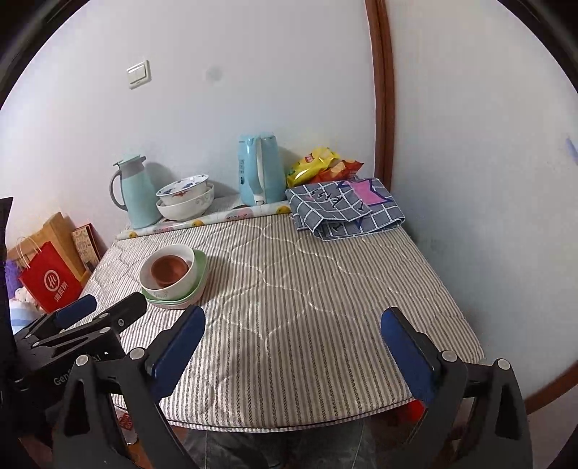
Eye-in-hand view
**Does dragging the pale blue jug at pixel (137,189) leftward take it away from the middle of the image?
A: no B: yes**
B

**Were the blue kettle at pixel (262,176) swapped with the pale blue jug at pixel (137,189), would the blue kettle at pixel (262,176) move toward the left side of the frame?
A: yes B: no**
A

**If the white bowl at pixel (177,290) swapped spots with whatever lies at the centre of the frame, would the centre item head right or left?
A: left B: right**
A

